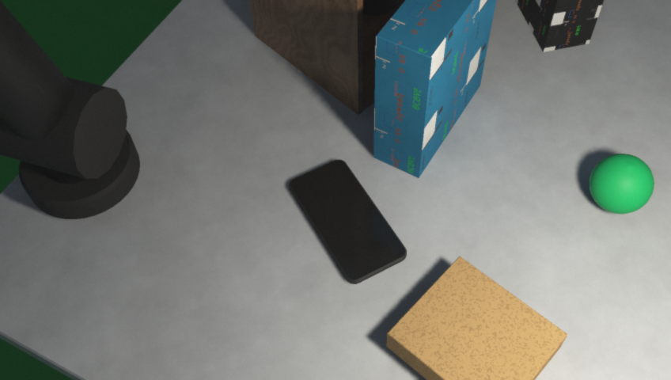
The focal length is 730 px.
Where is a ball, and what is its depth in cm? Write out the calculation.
Pixel: (621, 184)
Edges: (621, 153), (621, 213)
Apparent size = 213 - 153 = 60 px
Real size ~ 6.4 cm
Distance = focal length * real size / apparent size = 730 * 6.4 / 60 = 77.9 cm
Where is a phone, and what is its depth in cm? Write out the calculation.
Pixel: (347, 221)
Edges: (320, 237), (373, 203)
Apparent size = sqrt((373 - 320)**2 + (237 - 203)**2) = 63 px
Real size ~ 7.4 cm
Distance = focal length * real size / apparent size = 730 * 7.4 / 63 = 85.7 cm
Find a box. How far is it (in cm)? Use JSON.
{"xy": [426, 76], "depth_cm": 72.0}
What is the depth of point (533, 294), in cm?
77.0
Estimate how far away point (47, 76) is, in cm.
70.1
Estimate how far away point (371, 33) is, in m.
0.990
